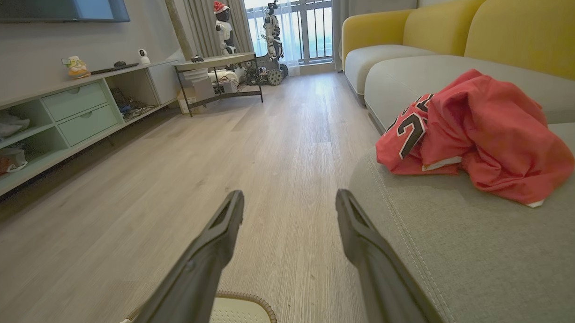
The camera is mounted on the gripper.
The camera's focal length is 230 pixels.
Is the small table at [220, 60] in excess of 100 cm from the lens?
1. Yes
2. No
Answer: 1
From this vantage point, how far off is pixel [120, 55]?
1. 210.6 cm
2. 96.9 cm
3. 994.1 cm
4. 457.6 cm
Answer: 1
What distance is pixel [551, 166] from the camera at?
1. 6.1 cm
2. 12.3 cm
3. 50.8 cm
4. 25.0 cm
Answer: 4
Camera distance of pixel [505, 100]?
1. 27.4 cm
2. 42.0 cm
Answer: 1
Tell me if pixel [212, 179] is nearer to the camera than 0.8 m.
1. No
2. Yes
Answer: 1
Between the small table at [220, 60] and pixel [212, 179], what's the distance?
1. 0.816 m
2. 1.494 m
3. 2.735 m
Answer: 2
